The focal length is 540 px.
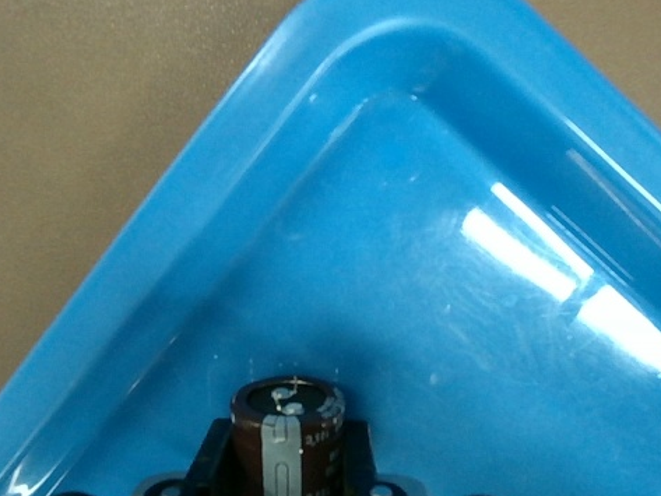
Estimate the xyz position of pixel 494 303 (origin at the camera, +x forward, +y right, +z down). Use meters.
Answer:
(0.153, 0.046, 0.016)

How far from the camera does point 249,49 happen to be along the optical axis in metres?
0.14

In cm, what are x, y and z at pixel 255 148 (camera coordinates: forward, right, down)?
(11.7, -1.6, -2.1)

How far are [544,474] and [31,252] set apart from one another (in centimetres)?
16.5

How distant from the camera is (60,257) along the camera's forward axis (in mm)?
152

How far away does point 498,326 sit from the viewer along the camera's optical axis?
0.15 metres

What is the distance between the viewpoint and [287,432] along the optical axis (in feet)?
0.41

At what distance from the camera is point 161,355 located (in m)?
0.15

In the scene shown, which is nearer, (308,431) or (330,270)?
(308,431)

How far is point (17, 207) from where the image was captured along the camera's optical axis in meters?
0.15

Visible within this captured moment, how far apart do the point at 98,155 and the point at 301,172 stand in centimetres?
5.6

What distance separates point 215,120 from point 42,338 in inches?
2.56

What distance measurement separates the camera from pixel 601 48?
144 millimetres

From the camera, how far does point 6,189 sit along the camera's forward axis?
149 mm

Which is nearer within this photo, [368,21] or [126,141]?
[368,21]

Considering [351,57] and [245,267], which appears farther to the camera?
[245,267]

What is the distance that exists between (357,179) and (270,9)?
4.9 centimetres

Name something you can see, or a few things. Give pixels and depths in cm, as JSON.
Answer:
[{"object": "dark-brown capacitor", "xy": [284, 482], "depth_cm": 12.8}, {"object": "tray floor", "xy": [457, 344], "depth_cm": 15.5}]
